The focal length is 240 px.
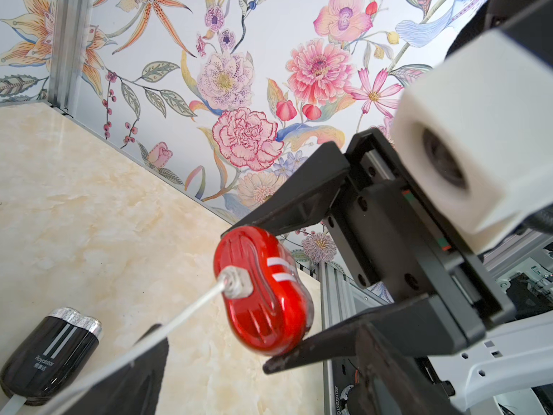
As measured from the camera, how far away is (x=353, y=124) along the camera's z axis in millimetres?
496

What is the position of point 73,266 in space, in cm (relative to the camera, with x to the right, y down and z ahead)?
(-26.2, 7.1, 29.8)

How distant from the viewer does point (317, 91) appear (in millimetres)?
478

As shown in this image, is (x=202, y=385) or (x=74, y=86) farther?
(x=74, y=86)

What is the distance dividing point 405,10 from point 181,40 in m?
0.411

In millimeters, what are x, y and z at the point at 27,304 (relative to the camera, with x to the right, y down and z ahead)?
(-269, 97, 247)

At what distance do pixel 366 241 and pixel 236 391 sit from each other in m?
0.276

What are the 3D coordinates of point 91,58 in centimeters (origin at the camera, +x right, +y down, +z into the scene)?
(-40.6, -30.6, 49.8)

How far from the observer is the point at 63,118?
47.4 centimetres

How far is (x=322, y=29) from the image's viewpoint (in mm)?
434

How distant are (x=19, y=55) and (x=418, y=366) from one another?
80.8 centimetres

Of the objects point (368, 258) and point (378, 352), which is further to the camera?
point (368, 258)

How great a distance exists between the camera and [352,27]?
0.428m

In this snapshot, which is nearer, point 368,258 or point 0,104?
point 368,258

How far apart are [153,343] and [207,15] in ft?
1.760

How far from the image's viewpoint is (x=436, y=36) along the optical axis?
16.62 inches

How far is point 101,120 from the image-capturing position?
554 millimetres

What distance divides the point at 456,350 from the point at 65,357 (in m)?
0.297

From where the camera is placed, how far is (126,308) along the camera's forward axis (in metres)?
0.301

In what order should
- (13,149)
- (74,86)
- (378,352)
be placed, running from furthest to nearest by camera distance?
(74,86) → (13,149) → (378,352)

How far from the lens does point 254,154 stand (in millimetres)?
549

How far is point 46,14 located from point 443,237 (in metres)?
0.695

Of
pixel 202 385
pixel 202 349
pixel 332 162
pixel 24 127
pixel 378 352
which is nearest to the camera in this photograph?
pixel 378 352
